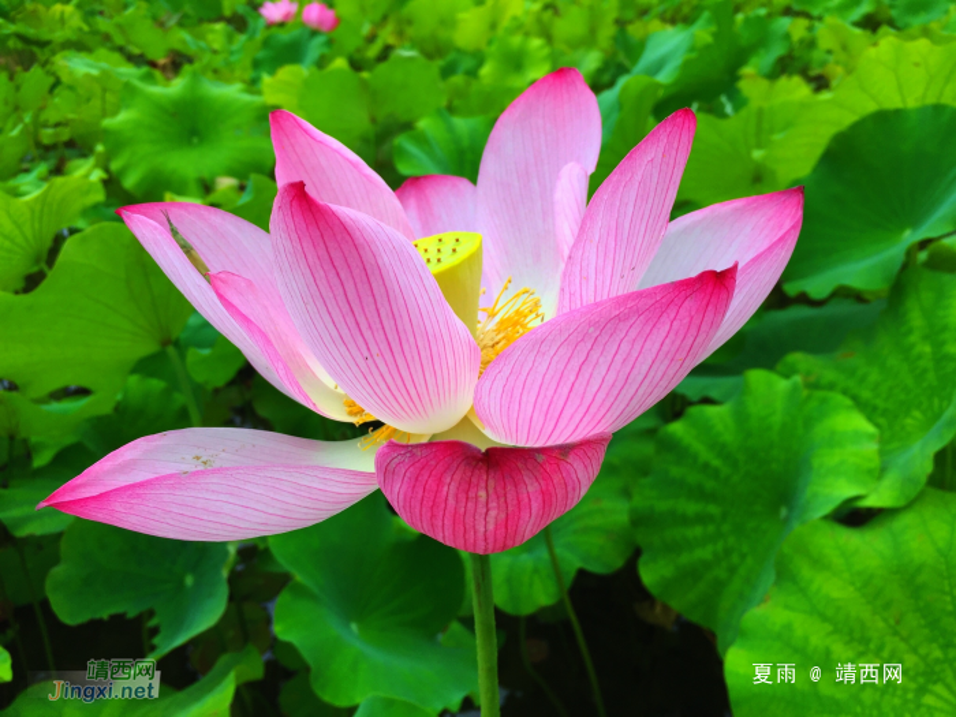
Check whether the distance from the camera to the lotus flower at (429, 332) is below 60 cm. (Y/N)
Y
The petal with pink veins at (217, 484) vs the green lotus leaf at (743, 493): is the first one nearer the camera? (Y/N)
Y
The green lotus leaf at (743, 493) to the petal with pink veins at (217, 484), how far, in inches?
It's about 9.4 in.
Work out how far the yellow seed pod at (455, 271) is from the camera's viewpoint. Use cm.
Approximately 29.5 cm.
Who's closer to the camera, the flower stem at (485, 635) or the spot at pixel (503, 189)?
The flower stem at (485, 635) is the nearer one.
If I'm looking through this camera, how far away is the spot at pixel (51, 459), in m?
The depth is 0.442 m.
